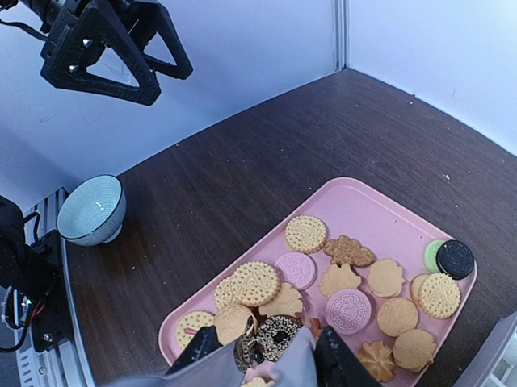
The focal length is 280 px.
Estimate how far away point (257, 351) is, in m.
0.205
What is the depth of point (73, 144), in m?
0.414
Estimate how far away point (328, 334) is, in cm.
8.0
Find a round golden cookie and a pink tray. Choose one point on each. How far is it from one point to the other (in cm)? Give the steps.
Round golden cookie: pixel (305, 231), depth ≈ 30.2 cm
Pink tray: pixel (356, 211), depth ≈ 32.2 cm
Gap in the image plane ≈ 7.0 cm
Depth gap = 32.2 - 30.2 = 2.0 cm
Straight-line distance = √(gap in the image plane² + depth gap²) = √(7.0² + 2.0²) = 7.3 cm
